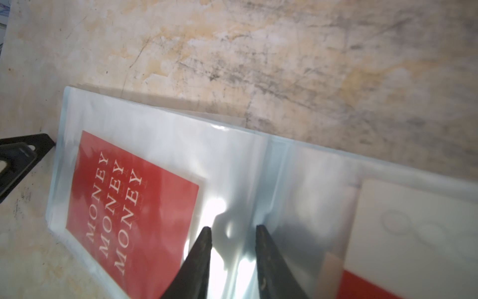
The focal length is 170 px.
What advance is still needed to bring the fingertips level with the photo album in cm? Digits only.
1.8

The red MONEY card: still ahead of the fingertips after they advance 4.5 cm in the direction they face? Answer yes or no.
No

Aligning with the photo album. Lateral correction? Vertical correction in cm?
left by 0.1, then up by 3.8

